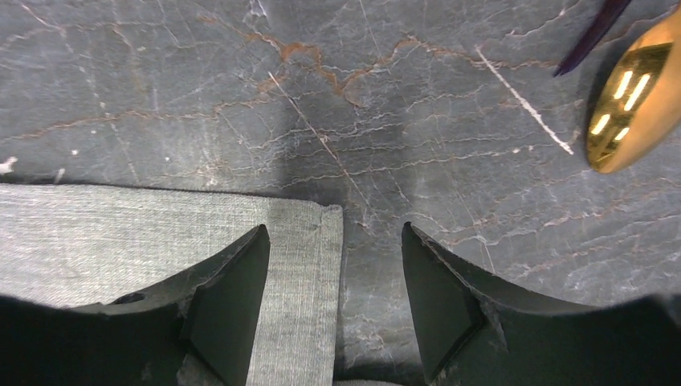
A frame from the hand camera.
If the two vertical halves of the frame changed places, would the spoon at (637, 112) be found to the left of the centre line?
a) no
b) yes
b) yes
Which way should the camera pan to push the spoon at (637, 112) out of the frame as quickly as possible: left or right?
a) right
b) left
b) left
